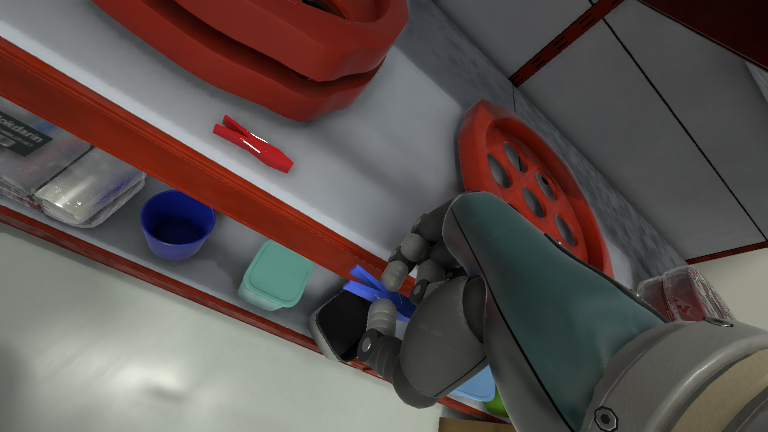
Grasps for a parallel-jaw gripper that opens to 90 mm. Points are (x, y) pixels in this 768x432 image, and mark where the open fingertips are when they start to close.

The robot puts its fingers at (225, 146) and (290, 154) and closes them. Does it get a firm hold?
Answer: No

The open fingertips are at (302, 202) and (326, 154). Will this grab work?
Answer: No

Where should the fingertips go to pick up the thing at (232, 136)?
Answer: [[243, 164], [267, 135]]

